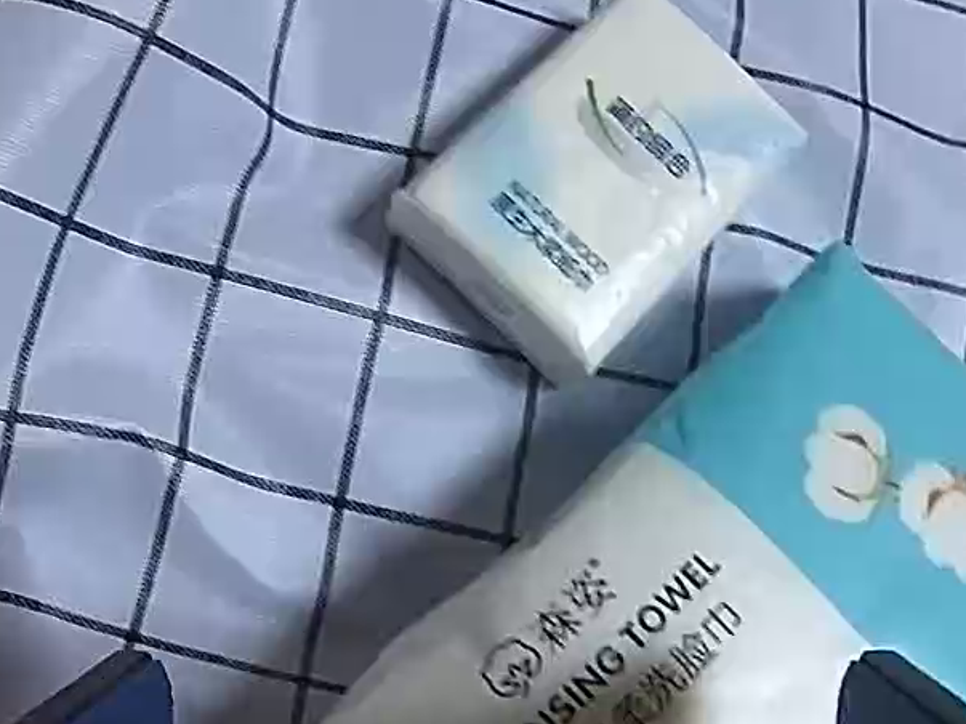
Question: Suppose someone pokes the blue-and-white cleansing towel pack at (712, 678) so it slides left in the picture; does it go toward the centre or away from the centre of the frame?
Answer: Toward the centre.

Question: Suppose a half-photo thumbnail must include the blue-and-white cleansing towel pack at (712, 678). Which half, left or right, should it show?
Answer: Right.

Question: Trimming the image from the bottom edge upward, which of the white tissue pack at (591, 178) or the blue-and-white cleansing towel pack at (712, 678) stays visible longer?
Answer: The white tissue pack.

